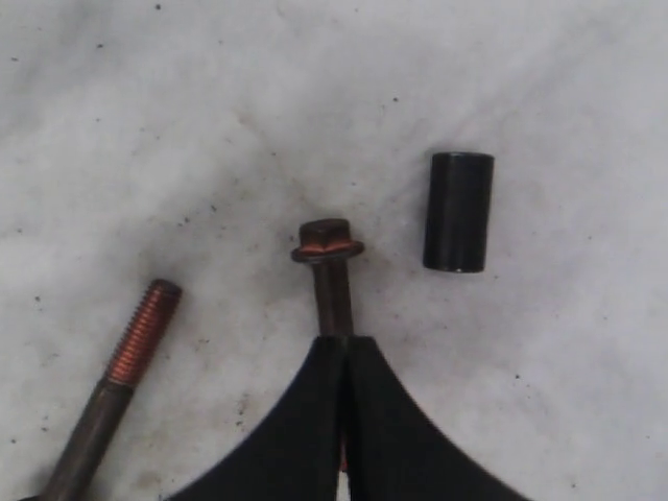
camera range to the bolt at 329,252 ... 139 millimeters.
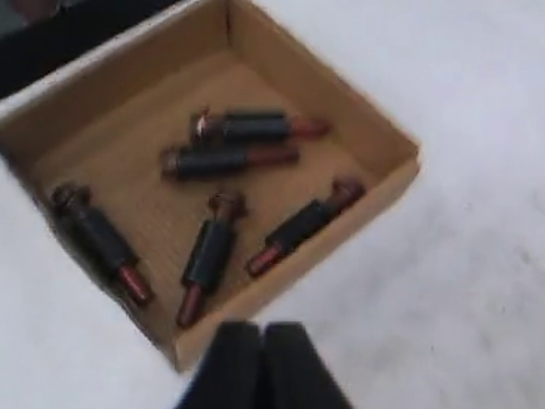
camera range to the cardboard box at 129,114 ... 392 millimeters.
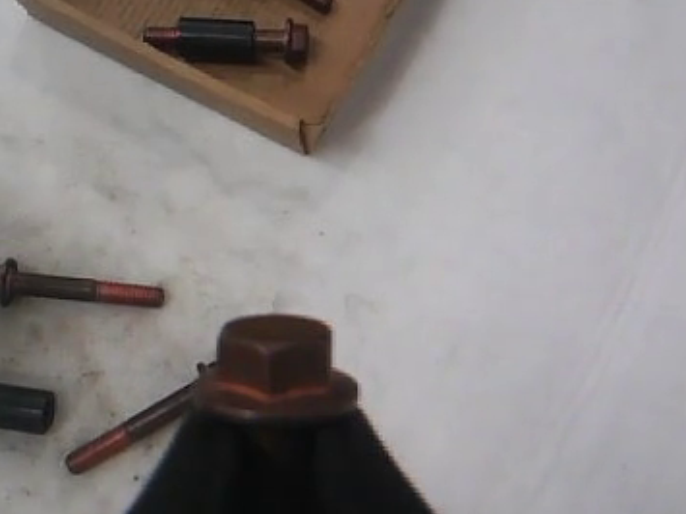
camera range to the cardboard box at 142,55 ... 391 millimeters.
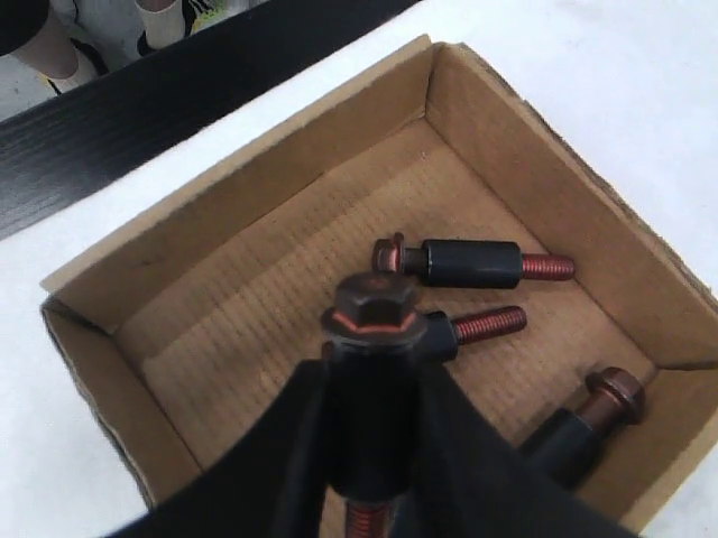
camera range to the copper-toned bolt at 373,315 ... 99 millimeters.
